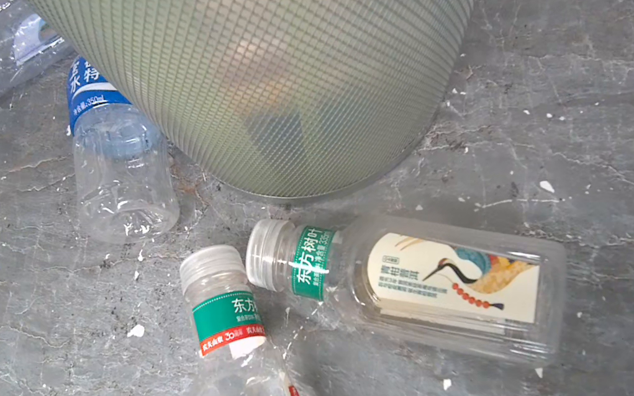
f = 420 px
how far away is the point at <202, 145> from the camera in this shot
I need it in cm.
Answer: Approx. 22.7 centimetres.
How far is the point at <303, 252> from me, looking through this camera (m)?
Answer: Approx. 0.233 metres.
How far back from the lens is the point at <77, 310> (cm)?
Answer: Approx. 29.3 centimetres.
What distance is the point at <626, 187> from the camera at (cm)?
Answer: Approx. 27.0 centimetres.
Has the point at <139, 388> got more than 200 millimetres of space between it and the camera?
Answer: Yes.
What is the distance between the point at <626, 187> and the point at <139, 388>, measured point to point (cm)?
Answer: Approx. 33.2 centimetres.
